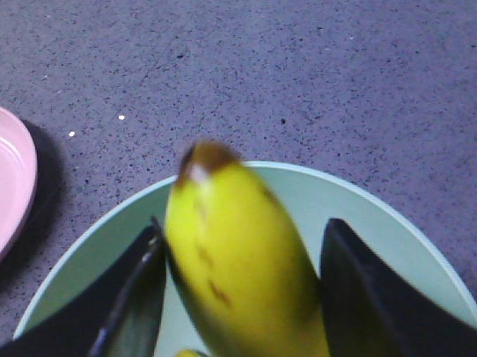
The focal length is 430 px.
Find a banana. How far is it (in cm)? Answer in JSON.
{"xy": [247, 282], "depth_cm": 9.5}
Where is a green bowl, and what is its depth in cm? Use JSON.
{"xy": [316, 196], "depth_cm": 21.7}
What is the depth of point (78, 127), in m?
0.374
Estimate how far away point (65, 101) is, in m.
0.396
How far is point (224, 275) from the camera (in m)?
0.095
